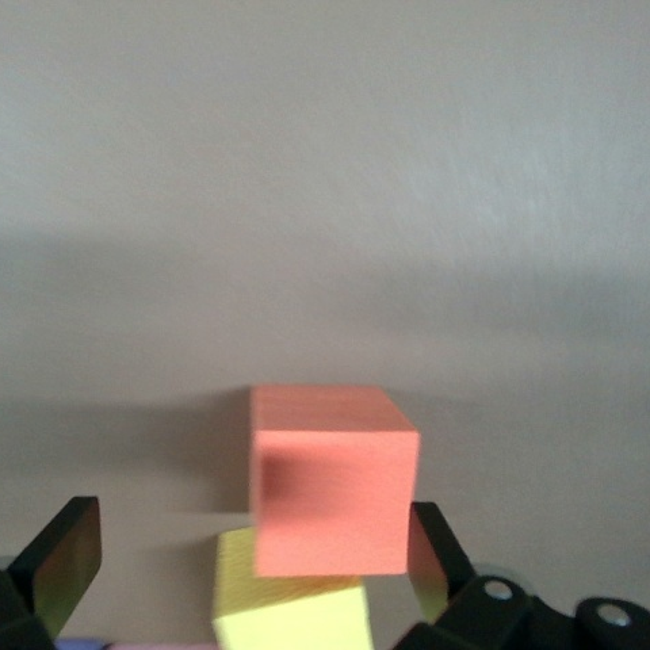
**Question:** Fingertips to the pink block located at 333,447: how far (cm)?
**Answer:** Something like 4.0 cm.

